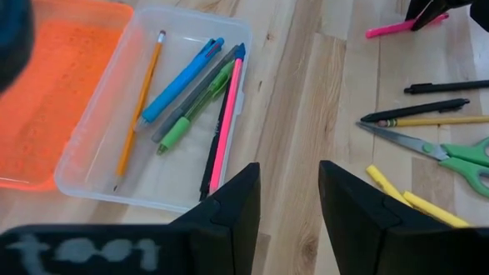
The range from the camera to the blue pen is 0.286 m.
For the arm to point straight at the blue pen, its up/down shift in the gripper's own frame is 0.004 m up.
To grasp the blue pen, the jaws have to slide left.
Counting only the direction the gripper points, the orange pencil seen at (147, 82) is ahead of the jaw tips by 0.193 m.
From the fingertips, the distance to the thin yellow pencil seen at (429, 121) comes to 0.268 m.
Aiming the tool tip at the orange pencil seen at (147, 82) without moving forward requires 0.141 m left and 0.002 m up.
